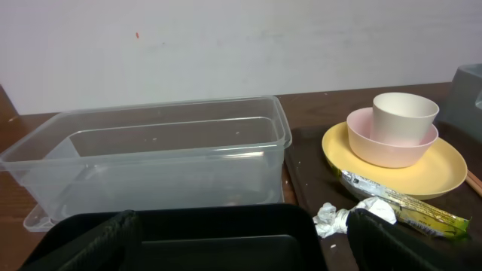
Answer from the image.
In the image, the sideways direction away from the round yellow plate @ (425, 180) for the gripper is left.
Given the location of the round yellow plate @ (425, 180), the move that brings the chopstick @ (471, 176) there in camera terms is 6.2cm left, 0.5cm down and 0.2cm back.
